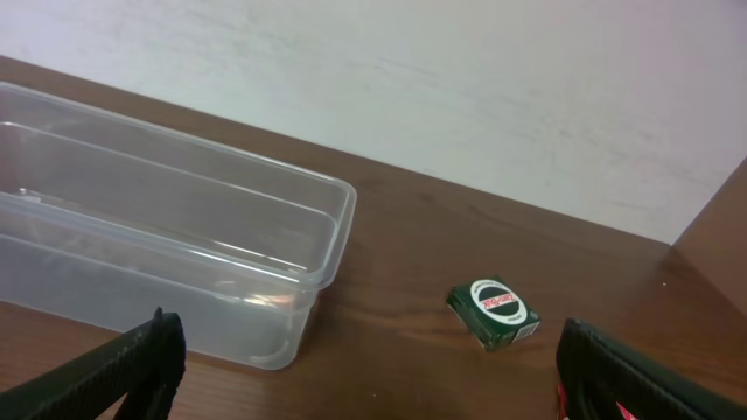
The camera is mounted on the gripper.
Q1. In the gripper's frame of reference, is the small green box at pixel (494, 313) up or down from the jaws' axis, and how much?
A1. 6.2 inches down

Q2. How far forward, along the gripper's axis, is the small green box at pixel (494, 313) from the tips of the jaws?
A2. 7.9 inches

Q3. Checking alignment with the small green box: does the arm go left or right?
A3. right

